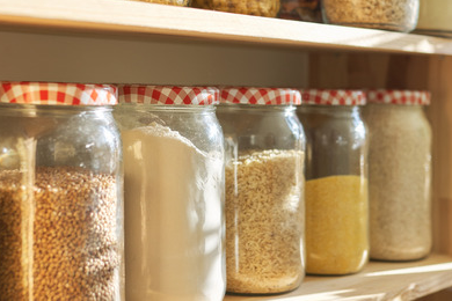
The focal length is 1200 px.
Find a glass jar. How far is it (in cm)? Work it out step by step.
Pixel: (263, 189)
Opposite edges: (261, 89), (265, 293)
Apparent span = √((265 − 261)² + (293 − 89)²) = 204 px
Actual span ≈ 17.0 cm
Depth = focal length × actual span ÷ apparent span = 1200 × 17.0 ÷ 204 = 100.0 cm
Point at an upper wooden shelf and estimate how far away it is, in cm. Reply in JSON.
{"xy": [150, 20], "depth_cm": 86.6}
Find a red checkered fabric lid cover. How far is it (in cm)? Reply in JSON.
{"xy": [52, 93], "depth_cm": 83.4}
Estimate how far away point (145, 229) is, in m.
0.92
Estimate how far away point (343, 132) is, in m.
1.09
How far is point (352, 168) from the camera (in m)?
1.09
